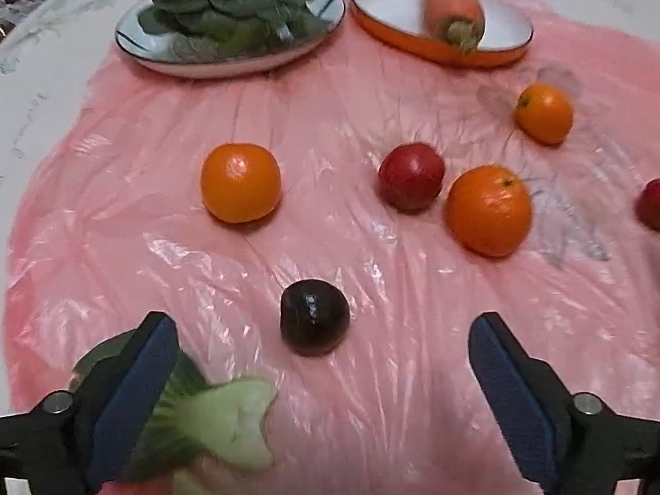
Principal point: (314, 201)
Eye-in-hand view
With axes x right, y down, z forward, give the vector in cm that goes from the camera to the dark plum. -0.1, 4.1, 14.7
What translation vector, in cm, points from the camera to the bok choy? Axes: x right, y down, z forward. -3.6, 7.7, 12.7
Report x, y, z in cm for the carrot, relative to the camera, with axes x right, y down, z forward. 9.9, -15.6, 27.7
